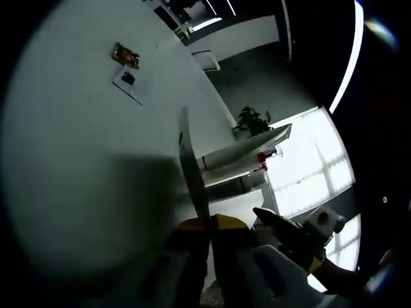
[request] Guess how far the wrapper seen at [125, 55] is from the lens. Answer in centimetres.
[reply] Roughly 16.0 centimetres.
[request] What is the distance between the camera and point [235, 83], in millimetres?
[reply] Its depth is about 2918 millimetres.
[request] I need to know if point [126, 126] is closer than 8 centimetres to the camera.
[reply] No.
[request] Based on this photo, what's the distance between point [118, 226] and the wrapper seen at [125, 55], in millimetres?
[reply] I'd say 262 millimetres.
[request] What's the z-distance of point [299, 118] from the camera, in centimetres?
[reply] The camera is 223.5 centimetres from point [299, 118].
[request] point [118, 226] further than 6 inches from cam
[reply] No.
